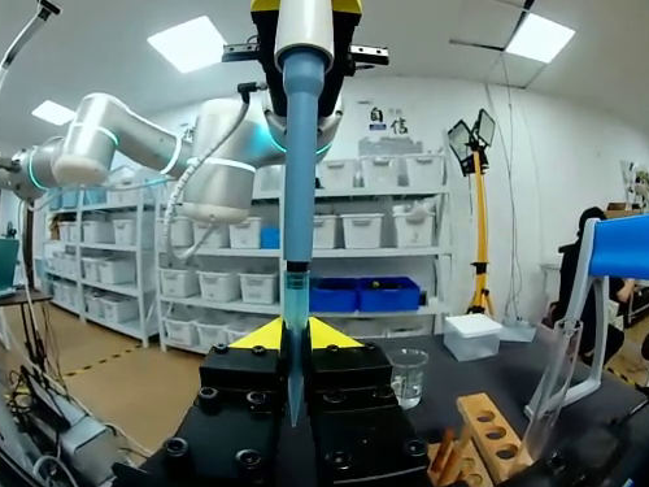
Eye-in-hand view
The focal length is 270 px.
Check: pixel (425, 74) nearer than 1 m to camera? No.
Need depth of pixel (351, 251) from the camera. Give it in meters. 1.851 m.
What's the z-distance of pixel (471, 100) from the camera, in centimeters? 221.8 cm.
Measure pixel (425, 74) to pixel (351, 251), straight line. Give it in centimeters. 194.5 cm.
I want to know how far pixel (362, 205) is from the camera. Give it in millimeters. 2249 mm.
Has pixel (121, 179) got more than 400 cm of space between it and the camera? No.
